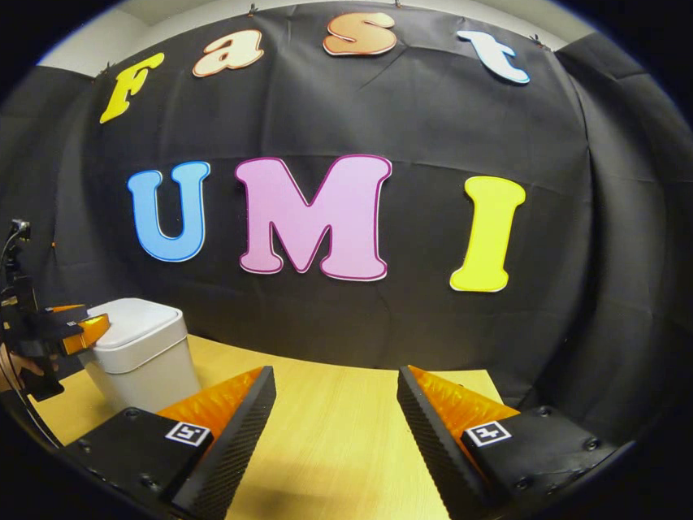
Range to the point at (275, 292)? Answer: Roughly 673 millimeters from the viewpoint.
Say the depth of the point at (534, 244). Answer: Roughly 575 millimeters.
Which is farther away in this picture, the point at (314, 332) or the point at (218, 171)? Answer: The point at (314, 332) is further.
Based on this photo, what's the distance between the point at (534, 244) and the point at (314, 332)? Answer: Straight line: 684 millimeters.
